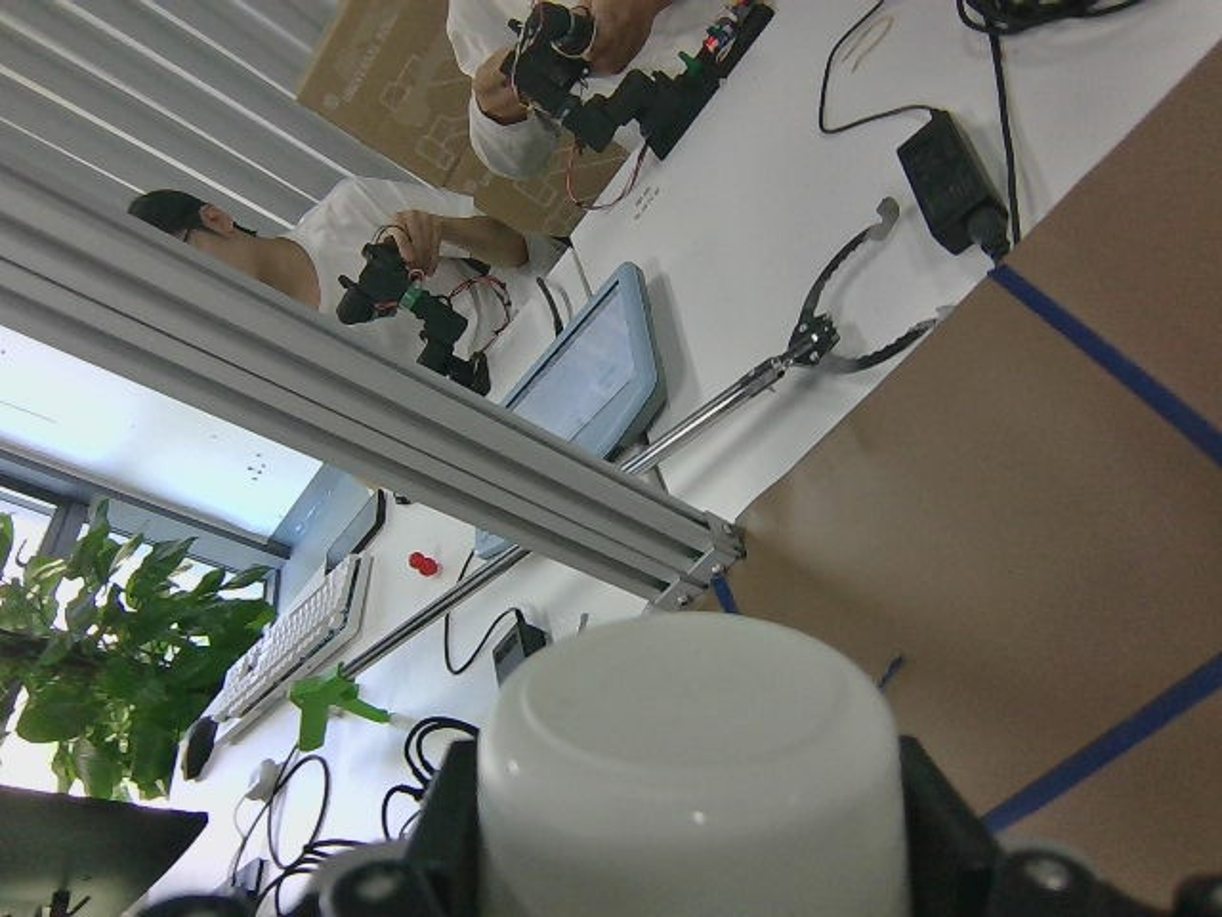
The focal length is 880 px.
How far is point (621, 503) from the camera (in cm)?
50.5
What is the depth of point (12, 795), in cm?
83.3
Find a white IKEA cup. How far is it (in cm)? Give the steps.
Pixel: (684, 765)
Opposite edges: (480, 765), (898, 765)
Apparent size = 898 - 480 = 418 px
Physical size ~ 5.7 cm
Depth = focal length * physical size / apparent size = 880 * 5.7 / 418 = 12.0 cm
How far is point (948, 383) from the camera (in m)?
0.49
